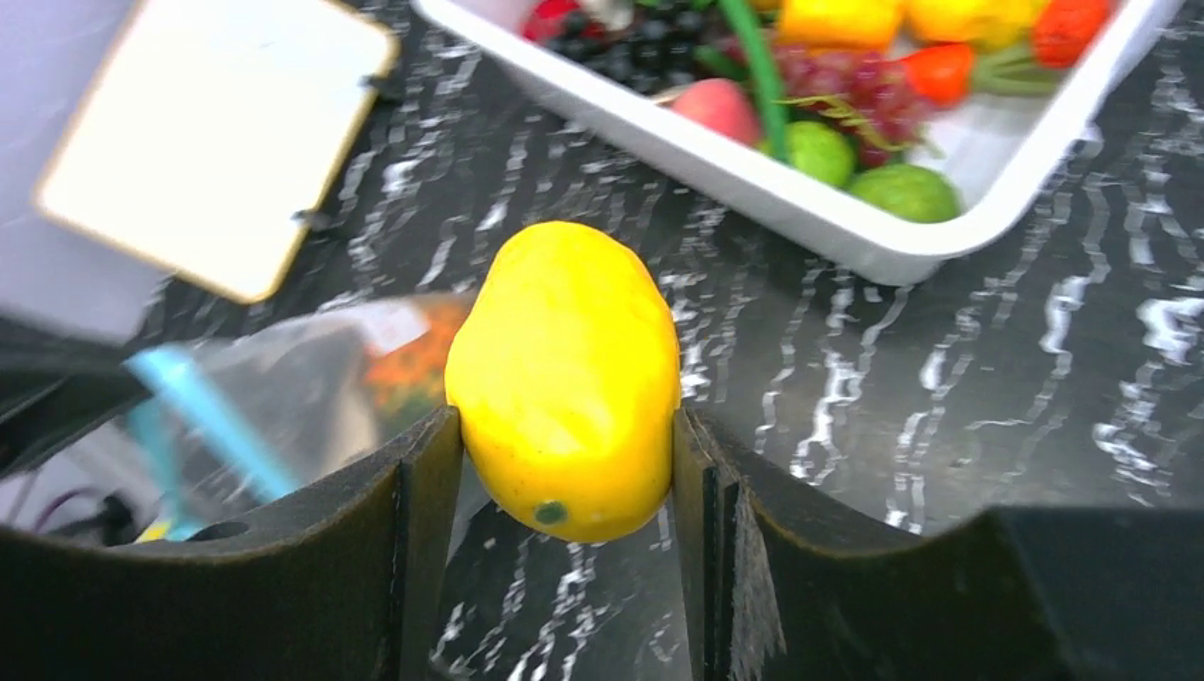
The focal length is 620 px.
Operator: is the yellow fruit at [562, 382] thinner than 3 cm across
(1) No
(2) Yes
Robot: 1
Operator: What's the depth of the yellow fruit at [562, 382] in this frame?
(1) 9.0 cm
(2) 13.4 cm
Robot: 2
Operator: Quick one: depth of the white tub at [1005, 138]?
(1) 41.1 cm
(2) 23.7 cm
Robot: 1
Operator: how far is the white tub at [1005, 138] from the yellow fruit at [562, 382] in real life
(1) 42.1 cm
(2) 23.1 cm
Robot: 1
